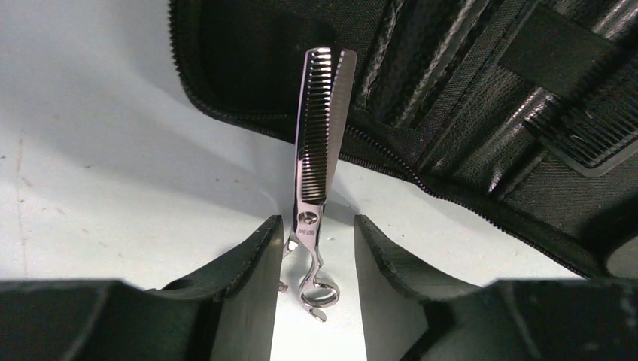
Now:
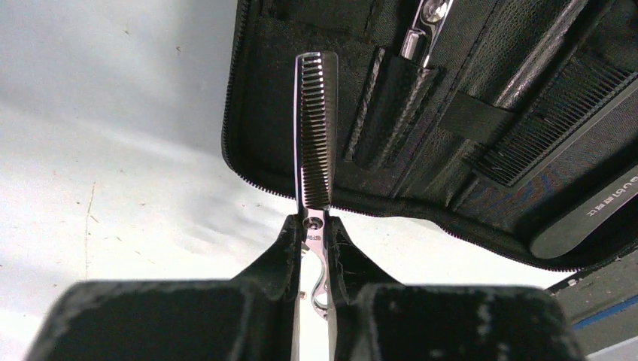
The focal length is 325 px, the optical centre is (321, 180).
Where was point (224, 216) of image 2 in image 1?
[192, 189]
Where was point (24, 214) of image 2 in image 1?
out of view
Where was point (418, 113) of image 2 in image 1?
[473, 37]
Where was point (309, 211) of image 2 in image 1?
moved
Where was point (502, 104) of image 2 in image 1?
[606, 31]
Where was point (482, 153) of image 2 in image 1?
[557, 113]
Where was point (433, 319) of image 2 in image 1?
on the gripper
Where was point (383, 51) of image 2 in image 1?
out of view
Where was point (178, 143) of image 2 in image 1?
[127, 76]
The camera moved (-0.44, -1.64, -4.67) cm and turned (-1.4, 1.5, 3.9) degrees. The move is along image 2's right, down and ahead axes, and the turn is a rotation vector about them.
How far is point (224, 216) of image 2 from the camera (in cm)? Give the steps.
Match in image 1: (192, 189)
Lens distortion: small
Corrected for the turn = (192, 189) rotated by (1.4, -1.5, -3.9) degrees = (183, 190)
Disparity in x = 183 - 224 = -41 px
Pixels from centre = 183 - 321 = -138 px
Depth = (focal length * move right - pixels from centre * move ahead) / disparity = (325 * (-0.44) - (-138) * (-4.67)) / (-41) = (-143 - 644.46) / (-41) = -787.46 / (-41) = 19.2 cm
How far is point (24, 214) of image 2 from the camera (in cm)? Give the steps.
Match in image 1: out of view, so can't triangulate
Estimated depth ≈ 18.7 cm
